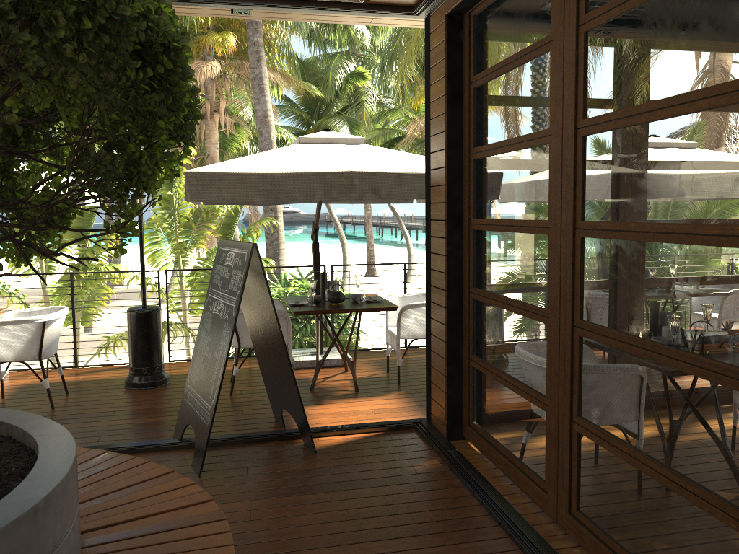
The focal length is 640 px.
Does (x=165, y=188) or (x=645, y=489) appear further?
(x=165, y=188)

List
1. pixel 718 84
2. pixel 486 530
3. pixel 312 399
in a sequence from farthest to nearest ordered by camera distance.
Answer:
pixel 312 399, pixel 486 530, pixel 718 84

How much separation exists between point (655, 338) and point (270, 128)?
1114cm

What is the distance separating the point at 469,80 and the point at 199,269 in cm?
380

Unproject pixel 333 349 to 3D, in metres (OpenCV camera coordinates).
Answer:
(-0.40, 0.92, 6.95)

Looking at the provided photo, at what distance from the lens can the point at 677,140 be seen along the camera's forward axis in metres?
2.26

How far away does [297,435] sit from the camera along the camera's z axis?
4454 mm

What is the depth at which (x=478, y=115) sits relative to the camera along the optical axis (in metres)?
4.03

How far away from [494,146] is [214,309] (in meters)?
2.10

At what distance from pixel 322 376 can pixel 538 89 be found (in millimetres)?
3741

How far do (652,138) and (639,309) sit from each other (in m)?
0.65

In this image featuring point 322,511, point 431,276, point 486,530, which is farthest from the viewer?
point 431,276

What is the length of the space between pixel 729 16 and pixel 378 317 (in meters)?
20.2

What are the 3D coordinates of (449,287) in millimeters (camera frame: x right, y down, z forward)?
(541, 152, 4299)

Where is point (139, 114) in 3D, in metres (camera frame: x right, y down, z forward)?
(-0.52, -0.34, 1.44)

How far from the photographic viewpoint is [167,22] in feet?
4.20

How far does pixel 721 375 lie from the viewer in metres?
2.08

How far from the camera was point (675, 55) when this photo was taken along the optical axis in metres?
2.26

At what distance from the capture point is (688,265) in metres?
2.23

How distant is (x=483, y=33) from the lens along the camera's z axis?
12.9ft

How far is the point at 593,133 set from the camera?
2756mm

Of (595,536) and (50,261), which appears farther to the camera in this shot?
(50,261)
